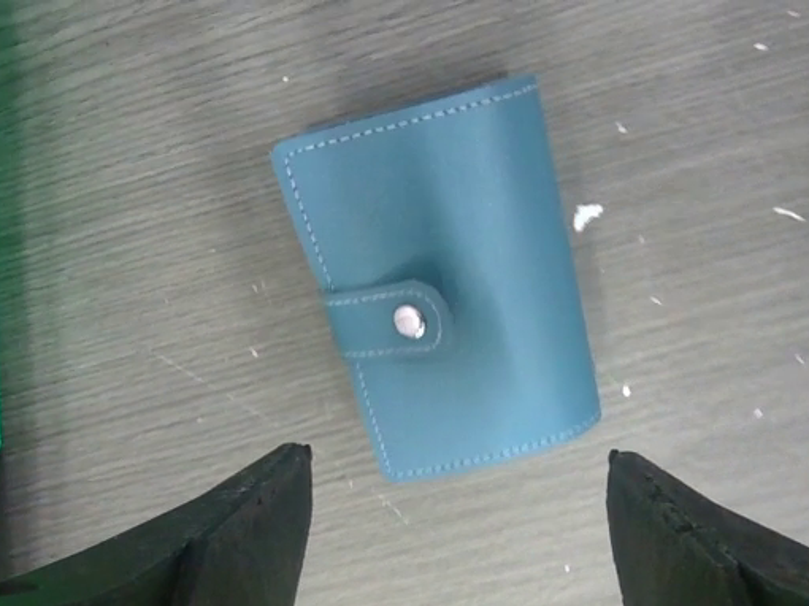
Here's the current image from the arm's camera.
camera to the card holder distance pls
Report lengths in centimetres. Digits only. 17.4
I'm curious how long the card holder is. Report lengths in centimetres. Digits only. 10.1
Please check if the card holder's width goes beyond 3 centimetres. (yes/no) Yes
